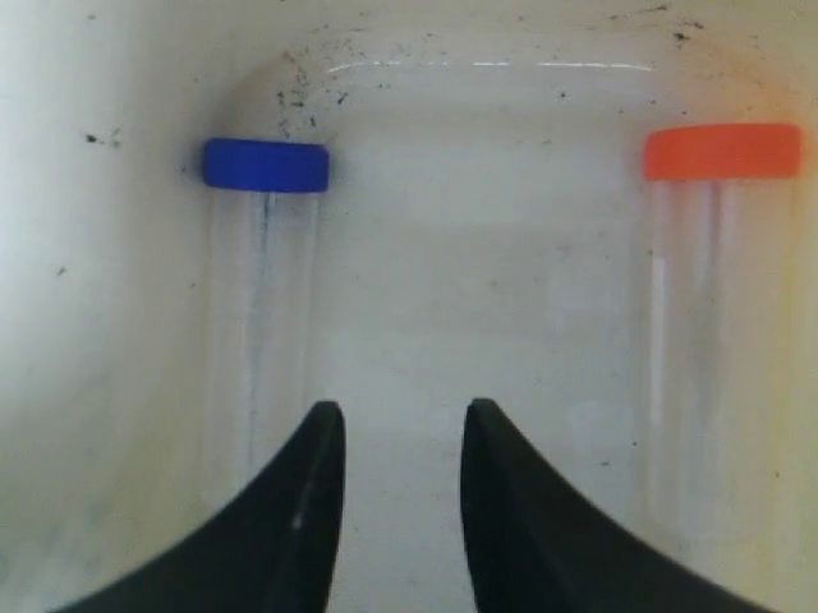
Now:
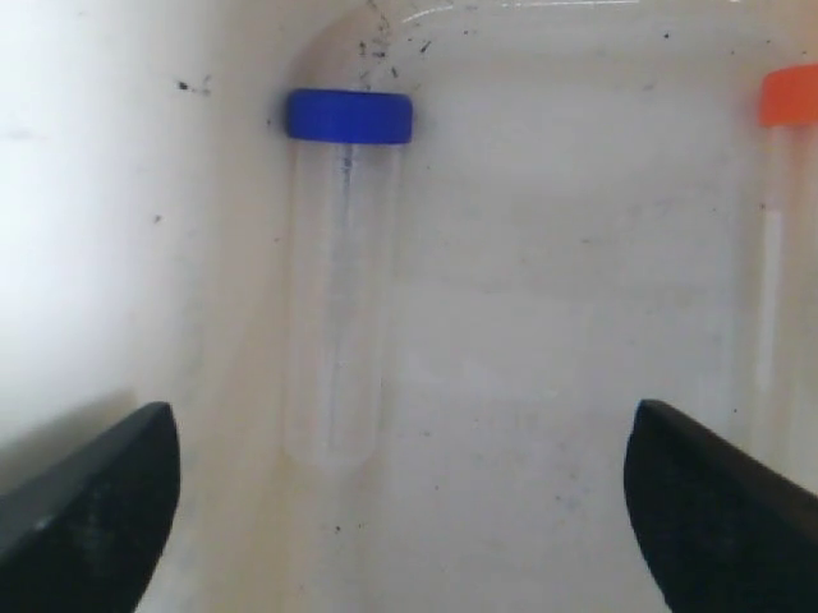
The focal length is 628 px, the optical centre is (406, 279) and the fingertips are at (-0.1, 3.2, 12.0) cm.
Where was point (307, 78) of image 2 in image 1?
[226, 126]
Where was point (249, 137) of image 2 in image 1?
[164, 186]
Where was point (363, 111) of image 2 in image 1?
[278, 161]
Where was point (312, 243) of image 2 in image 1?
[229, 289]
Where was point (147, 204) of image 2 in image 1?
[48, 256]
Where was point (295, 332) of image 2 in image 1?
[212, 379]
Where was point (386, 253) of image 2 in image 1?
[305, 298]
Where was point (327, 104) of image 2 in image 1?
[242, 153]
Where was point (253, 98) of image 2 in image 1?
[167, 148]
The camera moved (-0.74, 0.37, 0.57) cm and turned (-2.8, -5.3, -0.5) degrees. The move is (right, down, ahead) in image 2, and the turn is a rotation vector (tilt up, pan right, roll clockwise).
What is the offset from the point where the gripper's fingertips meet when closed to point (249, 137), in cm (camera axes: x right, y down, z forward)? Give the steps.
Same point in image 1: (164, 186)
Lens distortion: small
Corrected for the turn = (164, 186) rotated by (2.8, 5.3, 0.5) degrees = (228, 156)
Shift in x = 228 - 249 = -21 px
Pixels from centre = 228 - 406 = -178 px
Depth = (focal length * move right - pixels from centre * move ahead) / shift = (628 * (-0.74) - (-178) * 0.57) / (-21) = (-464.72 - (-101.46)) / (-21) = -363.26 / (-21) = 17.3 cm
Right of the camera = (x - centre x) * depth / focal length = (249 - 406) * 17.3 / 628 = -4.3 cm
Down from the camera = (y - centre y) * depth / focal length = (137 - 279) * 17.3 / 628 = -3.9 cm
From the fingertips = (right, down, depth) - fingertips = (-4.3, -3.9, 17.3) - (-0.1, 3.2, 12.0) = (-4.2, -7.1, 5.3) cm
Is that point where the fingertips would close? no
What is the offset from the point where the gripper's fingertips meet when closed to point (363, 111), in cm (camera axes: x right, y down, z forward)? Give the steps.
Same point in image 1: (278, 161)
Lens distortion: small
Corrected for the turn = (278, 161) rotated by (2.8, 5.3, 0.5) degrees = (338, 130)
Shift in x = 338 - 363 = -25 px
Pixels from centre = 338 - 406 = -68 px
Depth = (focal length * move right - pixels from centre * move ahead) / shift = (628 * (-0.74) - (-68) * 0.57) / (-25) = (-464.72 - (-38.76)) / (-25) = -425.96 / (-25) = 17.0 cm
Right of the camera = (x - centre x) * depth / focal length = (363 - 406) * 17.0 / 628 = -1.2 cm
Down from the camera = (y - centre y) * depth / focal length = (111 - 279) * 17.0 / 628 = -4.5 cm
From the fingertips = (right, down, depth) - fingertips = (-1.2, -4.5, 17.0) - (-0.1, 3.2, 12.0) = (-1.1, -7.7, 5.0) cm
Is that point where the fingertips would close? no
